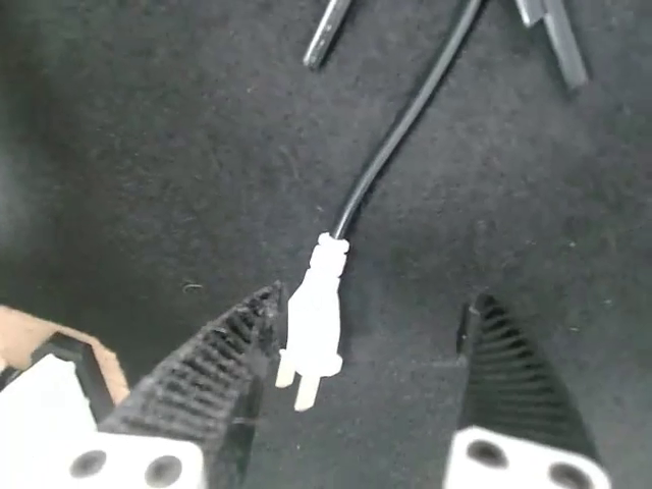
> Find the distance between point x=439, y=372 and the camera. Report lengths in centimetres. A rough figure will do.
15 cm
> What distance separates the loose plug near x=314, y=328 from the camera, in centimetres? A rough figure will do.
14 cm
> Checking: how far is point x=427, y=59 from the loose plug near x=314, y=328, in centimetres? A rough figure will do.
8 cm
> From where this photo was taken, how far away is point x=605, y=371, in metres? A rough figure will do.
0.14 m
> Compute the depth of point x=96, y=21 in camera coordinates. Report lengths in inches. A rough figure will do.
5 in
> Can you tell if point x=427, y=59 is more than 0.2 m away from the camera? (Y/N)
N
